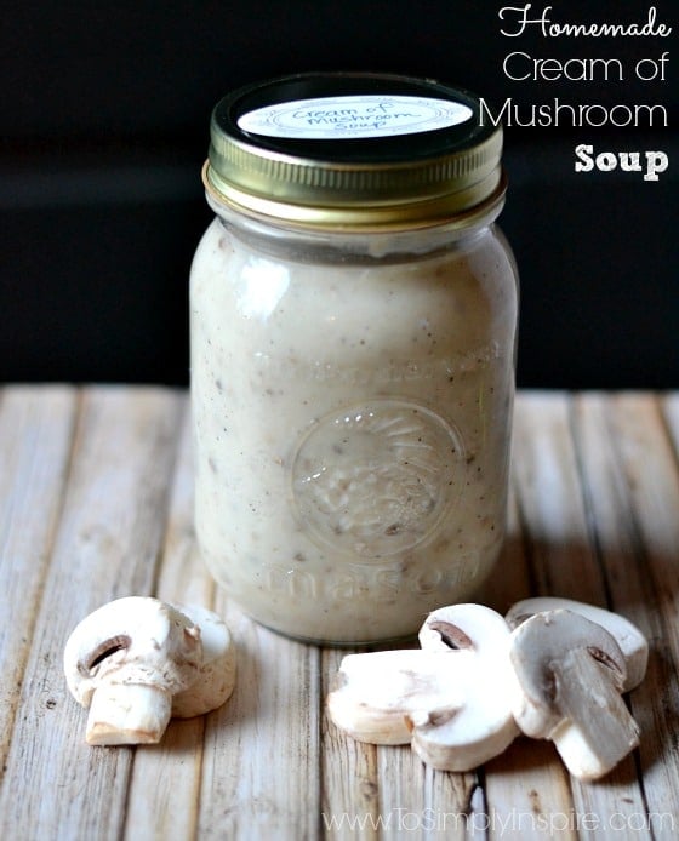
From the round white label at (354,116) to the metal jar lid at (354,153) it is 1 in.
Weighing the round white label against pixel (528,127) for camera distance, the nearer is the round white label.
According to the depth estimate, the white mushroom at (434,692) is 18 in from the camera.
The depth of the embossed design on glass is 18 in.
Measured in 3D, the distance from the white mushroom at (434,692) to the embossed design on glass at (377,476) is 2 in.
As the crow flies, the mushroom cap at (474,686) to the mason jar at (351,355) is 3 in.
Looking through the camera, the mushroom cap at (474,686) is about 18 in away.
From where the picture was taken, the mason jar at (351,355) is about 18 in away.
